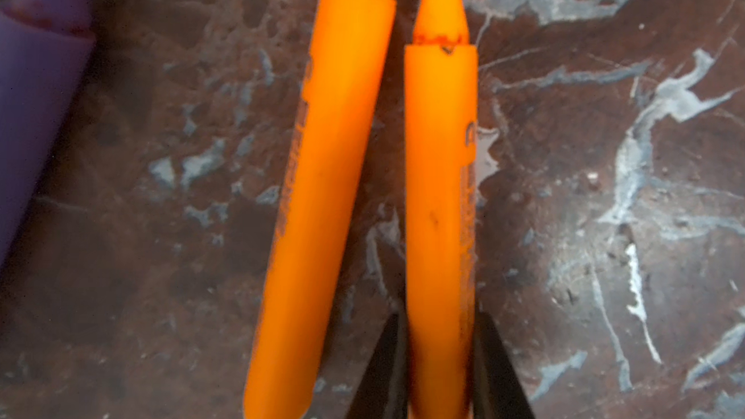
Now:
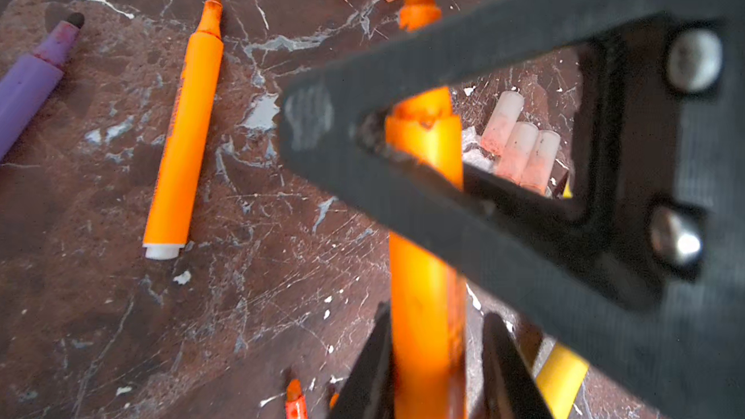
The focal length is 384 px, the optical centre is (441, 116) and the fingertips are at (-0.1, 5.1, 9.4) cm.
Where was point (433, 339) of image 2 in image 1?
out of view
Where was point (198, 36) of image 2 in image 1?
out of view
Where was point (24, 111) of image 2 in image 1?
[31, 130]
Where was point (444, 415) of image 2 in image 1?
out of view
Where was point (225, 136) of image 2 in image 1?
[386, 209]
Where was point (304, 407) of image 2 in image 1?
out of view
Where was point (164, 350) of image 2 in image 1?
out of view
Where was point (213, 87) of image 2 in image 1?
[368, 110]
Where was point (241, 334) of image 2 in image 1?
out of view
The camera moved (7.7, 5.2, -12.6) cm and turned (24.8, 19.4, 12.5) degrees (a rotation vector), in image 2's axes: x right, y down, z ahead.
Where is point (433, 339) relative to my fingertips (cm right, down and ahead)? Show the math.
Match in image 1: out of view, so can't triangulate
Depth ≈ 7.4 cm
Right of the camera ≈ -0.2 cm
Down from the camera ≈ 4.0 cm
From the fingertips = (right, down, depth) - fingertips = (-0.2, 4.0, 7.4) - (-0.1, 5.1, 9.4) = (-0.1, -1.1, -2.0) cm
Between the fingers? no
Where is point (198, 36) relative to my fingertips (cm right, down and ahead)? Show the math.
Match in image 1: out of view, so can't triangulate
Depth ≈ 18.8 cm
Right of the camera ≈ -11.9 cm
Down from the camera ≈ -3.7 cm
From the fingertips = (right, down, depth) - fingertips = (-11.9, -3.7, 18.8) - (-0.1, 5.1, 9.4) = (-11.8, -8.8, 9.4) cm
Between the fingers? no
